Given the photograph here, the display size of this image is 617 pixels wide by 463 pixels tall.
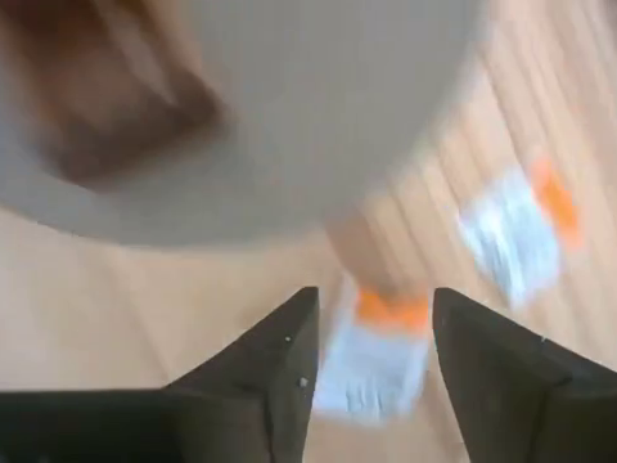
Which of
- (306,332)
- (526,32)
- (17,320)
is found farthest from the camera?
(526,32)

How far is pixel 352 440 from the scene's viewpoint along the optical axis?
9.80 inches

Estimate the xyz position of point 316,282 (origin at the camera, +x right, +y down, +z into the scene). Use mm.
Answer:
(5, 30, 246)

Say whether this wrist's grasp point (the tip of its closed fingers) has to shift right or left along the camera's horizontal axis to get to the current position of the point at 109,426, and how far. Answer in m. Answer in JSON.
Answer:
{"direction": "left", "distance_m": 0.036}

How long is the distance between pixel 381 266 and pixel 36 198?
189 mm

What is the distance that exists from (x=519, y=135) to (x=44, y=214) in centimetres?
28.7

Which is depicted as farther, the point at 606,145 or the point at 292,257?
the point at 606,145

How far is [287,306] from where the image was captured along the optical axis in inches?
3.56

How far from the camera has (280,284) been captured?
243mm

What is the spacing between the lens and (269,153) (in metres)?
0.24

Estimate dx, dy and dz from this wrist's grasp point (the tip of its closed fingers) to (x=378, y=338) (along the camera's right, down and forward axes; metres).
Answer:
(0.022, 0.045, 0.137)

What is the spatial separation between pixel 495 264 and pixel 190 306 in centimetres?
19.1

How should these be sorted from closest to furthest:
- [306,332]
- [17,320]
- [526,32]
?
1. [306,332]
2. [17,320]
3. [526,32]

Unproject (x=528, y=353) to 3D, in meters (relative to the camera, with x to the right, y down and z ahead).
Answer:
(0.037, 0.020, 0.067)

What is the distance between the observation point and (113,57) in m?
0.22

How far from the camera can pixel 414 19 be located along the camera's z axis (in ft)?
0.85

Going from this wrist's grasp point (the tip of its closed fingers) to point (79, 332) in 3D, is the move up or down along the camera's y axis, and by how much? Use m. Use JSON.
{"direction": "down", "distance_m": 0.034}

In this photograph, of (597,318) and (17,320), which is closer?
(17,320)

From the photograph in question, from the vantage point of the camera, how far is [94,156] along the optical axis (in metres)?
0.23

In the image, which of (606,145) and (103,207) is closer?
(103,207)

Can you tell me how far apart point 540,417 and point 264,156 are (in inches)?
8.06

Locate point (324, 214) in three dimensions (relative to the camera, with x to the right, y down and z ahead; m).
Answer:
(0.010, -0.010, 0.247)

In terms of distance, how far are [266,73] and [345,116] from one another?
51mm

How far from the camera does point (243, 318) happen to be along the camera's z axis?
0.24 m

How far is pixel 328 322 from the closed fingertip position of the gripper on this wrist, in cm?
14.4

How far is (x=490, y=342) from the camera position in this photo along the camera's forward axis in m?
0.07
